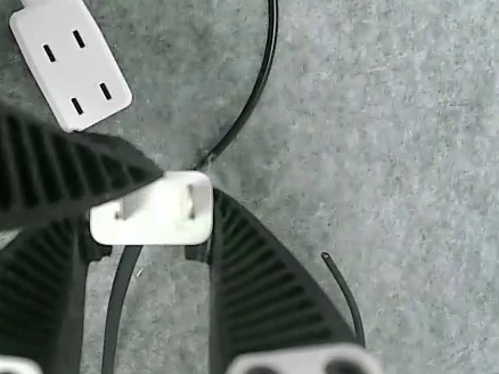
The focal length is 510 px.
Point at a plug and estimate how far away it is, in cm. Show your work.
Location: (66, 53)
Opposite edges: (30, 70), (101, 34)
Size in pixels = √((101 - 30)² + (70 - 34)²) = 80 px
Actual size ≈ 2.9 cm
Distance from the camera = focal length × actual size / size in pixels = 510 × 2.9 / 80 = 18.5 cm
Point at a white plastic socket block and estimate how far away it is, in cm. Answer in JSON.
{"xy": [168, 212], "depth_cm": 10.7}
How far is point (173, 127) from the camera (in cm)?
22.7
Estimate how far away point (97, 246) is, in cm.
10.8
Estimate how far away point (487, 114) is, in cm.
28.1
